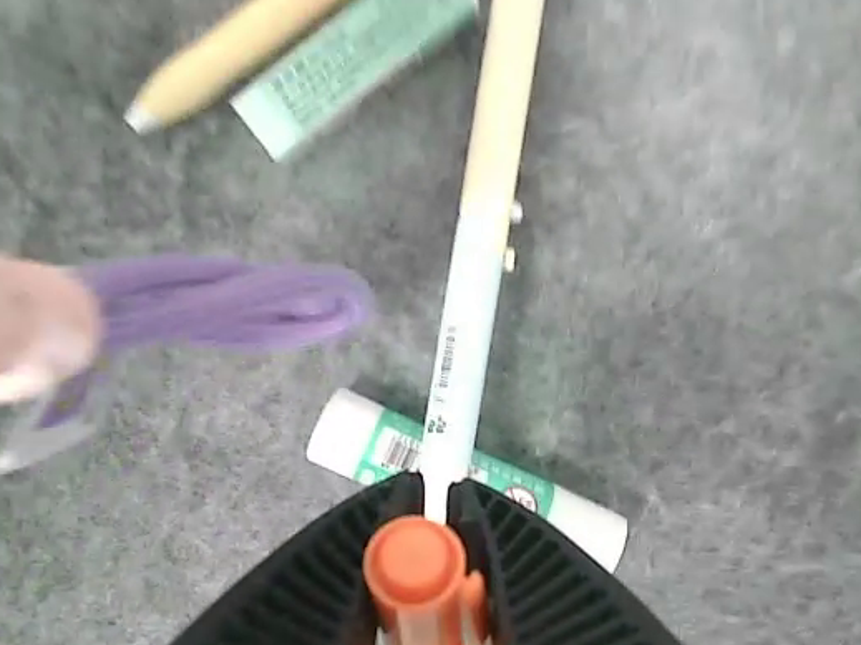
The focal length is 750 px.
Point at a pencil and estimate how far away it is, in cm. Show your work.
Pixel: (236, 47)
Endpoints: (224, 17), (262, 66)
Size in the image = √((262 - 224)² + (66 - 17)²) = 62 px
Real size ≈ 1.4 cm
Distance from the camera = focal length × real size / size in the image = 750 × 1.4 / 62 = 16.9 cm
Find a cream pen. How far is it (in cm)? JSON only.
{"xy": [478, 226], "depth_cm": 16.6}
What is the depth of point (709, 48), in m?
0.186
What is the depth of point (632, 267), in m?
0.192
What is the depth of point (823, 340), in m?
0.196
